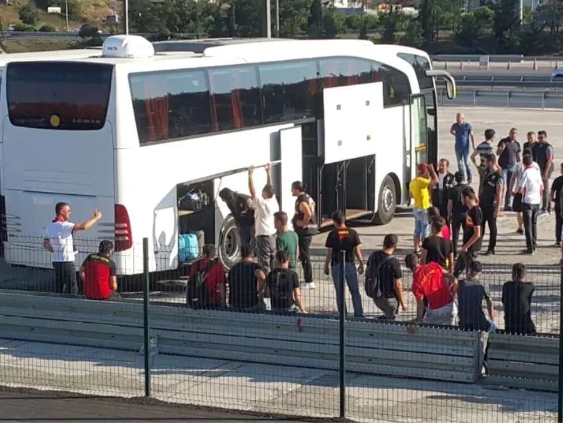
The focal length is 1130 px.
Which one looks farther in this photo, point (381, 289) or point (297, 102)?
point (297, 102)

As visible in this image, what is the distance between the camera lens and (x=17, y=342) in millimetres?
13412

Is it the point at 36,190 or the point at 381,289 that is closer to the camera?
the point at 381,289

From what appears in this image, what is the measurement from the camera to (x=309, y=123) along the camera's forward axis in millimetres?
18760

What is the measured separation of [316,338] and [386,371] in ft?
2.65

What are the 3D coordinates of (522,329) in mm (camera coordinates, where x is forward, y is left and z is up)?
(11246, -2410, -1176)

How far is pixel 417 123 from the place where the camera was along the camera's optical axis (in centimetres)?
2189

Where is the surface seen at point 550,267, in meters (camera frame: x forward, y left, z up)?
(16.88, -4.04, -0.85)

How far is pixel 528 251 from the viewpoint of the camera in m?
18.1

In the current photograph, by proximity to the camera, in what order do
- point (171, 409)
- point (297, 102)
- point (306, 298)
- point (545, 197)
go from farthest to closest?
point (545, 197) → point (297, 102) → point (306, 298) → point (171, 409)

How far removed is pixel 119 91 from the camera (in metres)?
14.9

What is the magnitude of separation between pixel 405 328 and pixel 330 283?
4879mm

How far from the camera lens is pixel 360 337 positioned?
11.7 meters

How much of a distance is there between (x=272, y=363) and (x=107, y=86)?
15.9 feet

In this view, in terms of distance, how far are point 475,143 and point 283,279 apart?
2193cm

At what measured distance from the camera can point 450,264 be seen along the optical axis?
13.8 metres

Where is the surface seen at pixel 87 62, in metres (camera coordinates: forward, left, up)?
(15.20, 2.60, 1.99)

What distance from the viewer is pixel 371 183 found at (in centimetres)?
2066

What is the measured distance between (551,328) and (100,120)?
20.9 feet

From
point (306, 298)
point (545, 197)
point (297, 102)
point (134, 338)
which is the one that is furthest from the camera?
point (545, 197)

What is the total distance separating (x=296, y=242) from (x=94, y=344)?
2.94 meters

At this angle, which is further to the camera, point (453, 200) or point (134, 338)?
point (453, 200)

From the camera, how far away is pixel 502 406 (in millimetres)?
10650
